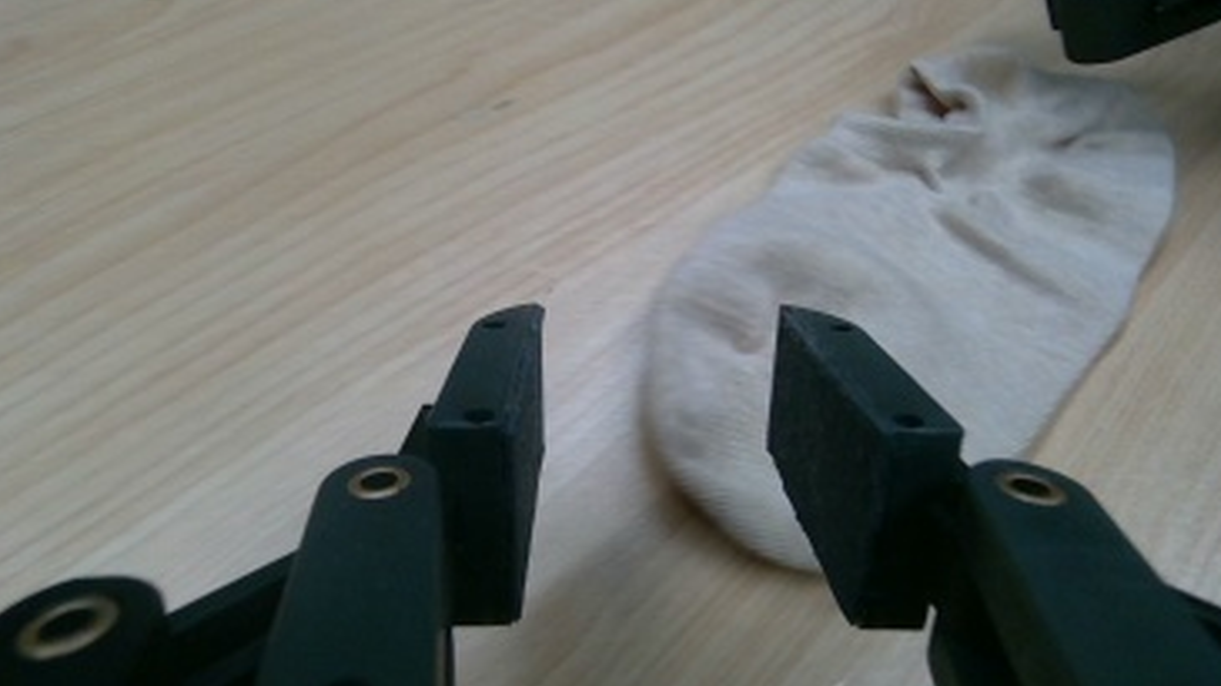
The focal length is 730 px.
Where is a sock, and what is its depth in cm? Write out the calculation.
Pixel: (955, 222)
Edge pixels: (790, 163), (1036, 432)
Size in the image = sqrt((1036 - 790)**2 + (432 - 163)**2) = 365 px
True size ~ 8.8 cm
Distance = focal length * true size / size in the image = 730 * 8.8 / 365 = 17.6 cm
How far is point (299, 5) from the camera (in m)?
0.233
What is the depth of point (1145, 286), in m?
0.172
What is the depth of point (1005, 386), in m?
0.148
